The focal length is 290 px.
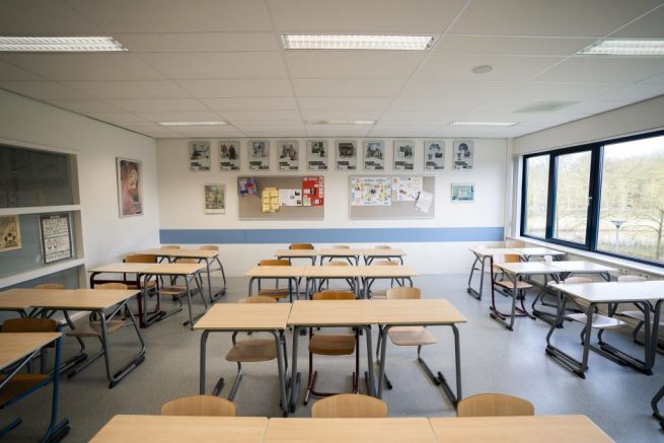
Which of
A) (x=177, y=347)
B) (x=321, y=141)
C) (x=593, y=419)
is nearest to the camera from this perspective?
(x=593, y=419)

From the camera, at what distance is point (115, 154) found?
4984mm

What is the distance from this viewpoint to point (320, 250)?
5.18 metres

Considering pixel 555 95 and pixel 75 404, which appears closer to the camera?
pixel 75 404

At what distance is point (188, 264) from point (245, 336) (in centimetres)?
146

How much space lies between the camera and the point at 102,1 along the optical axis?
6.05 feet

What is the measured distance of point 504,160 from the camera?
6379 millimetres

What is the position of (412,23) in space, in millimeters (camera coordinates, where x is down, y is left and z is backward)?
(-1404, -569, -2082)

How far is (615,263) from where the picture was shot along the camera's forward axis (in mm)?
4090

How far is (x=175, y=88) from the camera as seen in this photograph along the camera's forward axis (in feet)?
10.8

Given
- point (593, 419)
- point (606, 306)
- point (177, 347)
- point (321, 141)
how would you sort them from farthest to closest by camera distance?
point (321, 141) → point (606, 306) → point (177, 347) → point (593, 419)

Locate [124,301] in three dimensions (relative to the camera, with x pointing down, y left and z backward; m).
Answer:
(0.83, 2.16, -3.05)

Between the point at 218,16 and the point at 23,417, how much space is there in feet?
11.2

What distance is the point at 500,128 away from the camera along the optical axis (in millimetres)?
5391

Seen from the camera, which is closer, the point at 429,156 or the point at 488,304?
the point at 488,304

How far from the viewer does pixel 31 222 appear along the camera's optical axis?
367 cm

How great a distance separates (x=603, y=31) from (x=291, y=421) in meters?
3.33

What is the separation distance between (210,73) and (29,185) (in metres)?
2.84

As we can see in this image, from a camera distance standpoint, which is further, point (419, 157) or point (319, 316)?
point (419, 157)

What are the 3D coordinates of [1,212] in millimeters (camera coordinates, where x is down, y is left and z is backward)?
(-99, 3573, -3170)

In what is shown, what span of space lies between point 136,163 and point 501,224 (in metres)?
7.61

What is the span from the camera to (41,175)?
379cm

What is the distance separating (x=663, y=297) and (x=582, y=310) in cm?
149
